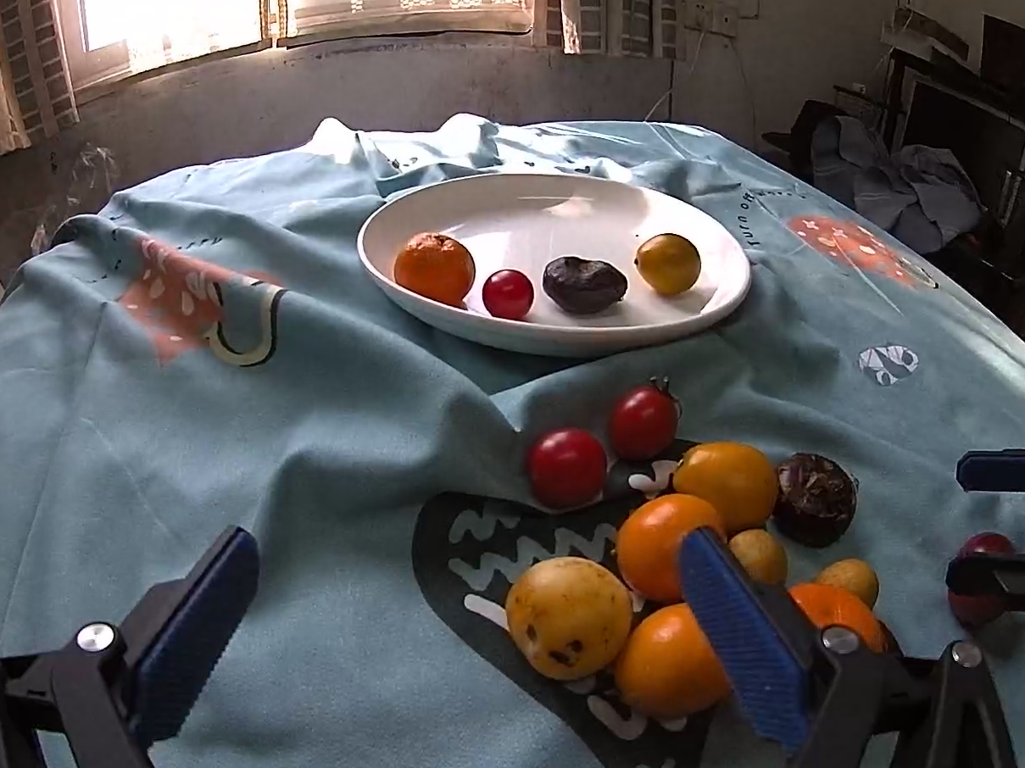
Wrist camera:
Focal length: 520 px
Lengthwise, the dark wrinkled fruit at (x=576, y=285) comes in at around 1.8 inches.
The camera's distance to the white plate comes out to 15.9 inches.
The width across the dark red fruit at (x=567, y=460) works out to 1.2 inches.
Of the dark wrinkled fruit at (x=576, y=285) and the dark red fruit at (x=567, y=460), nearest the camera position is the dark red fruit.
